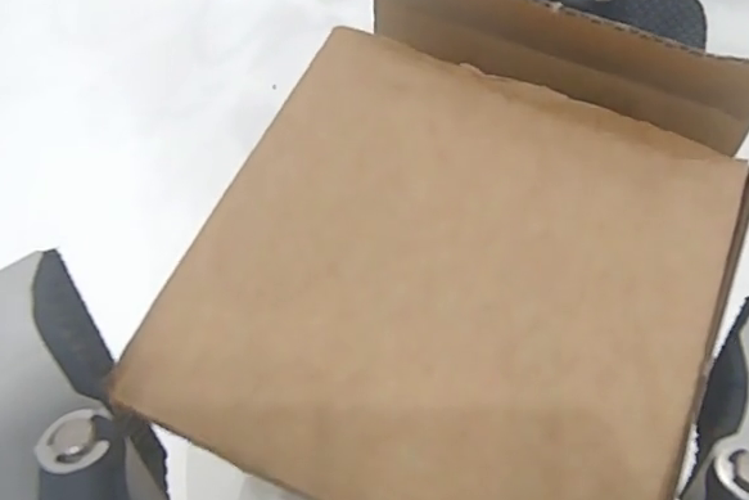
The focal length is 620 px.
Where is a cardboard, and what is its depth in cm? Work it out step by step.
Pixel: (450, 305)
Edges: (243, 168), (708, 361)
Apparent span = √((708 - 243)² + (361 - 168)²) = 503 px
Actual span ≈ 8.4 cm
Depth = focal length × actual span / apparent span = 620 × 8.4 / 503 = 10.4 cm
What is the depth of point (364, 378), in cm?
9.0
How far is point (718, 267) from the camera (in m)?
0.10
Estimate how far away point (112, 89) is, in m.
0.22
